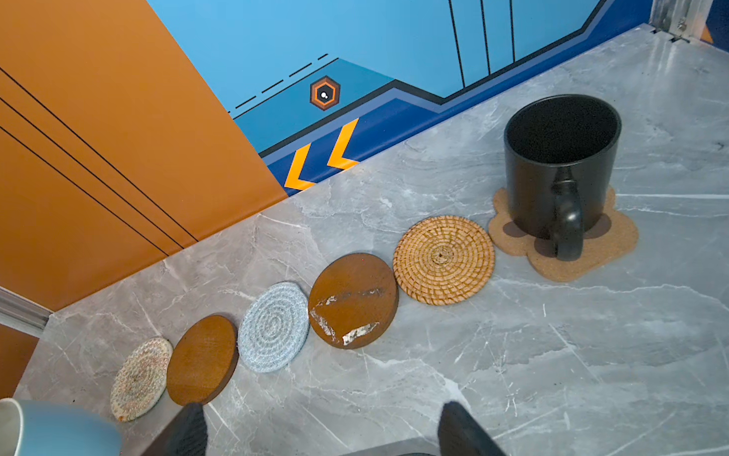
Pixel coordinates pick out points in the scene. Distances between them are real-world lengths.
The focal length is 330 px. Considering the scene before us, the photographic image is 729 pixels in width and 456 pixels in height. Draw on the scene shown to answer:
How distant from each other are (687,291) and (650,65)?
0.282 m

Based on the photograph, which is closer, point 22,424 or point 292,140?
point 22,424

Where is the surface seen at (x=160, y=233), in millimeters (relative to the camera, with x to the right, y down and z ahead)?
(-381, 9, 580)

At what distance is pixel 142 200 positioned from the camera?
52.5cm

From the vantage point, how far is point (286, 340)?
386 mm

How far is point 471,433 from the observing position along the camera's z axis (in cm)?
8.3

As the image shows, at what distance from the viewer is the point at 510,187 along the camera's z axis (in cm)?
34.2

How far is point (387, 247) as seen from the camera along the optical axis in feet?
1.382

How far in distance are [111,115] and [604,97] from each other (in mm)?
635

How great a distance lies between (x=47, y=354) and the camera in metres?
0.552

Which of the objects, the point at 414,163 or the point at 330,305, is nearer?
the point at 330,305

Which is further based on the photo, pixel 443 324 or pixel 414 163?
pixel 414 163

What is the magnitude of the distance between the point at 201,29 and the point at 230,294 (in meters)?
0.329

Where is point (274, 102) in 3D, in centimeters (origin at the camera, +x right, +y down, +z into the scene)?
(-13.2, -16.9, 46.7)

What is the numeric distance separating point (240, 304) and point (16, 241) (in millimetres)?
448

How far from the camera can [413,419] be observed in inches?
11.98

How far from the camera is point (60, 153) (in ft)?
1.448
